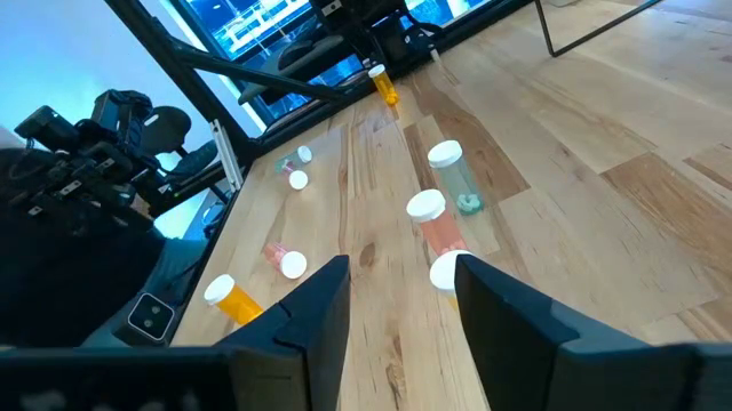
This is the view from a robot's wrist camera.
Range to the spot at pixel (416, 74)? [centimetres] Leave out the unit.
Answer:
64.0
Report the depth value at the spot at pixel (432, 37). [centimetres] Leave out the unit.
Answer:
67.4
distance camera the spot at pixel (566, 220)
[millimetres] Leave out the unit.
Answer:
258
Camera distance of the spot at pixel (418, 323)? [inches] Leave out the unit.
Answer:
10.1
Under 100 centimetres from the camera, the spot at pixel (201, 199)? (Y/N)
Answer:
Y.
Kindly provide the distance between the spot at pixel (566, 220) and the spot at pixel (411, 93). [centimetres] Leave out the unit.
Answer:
39.0
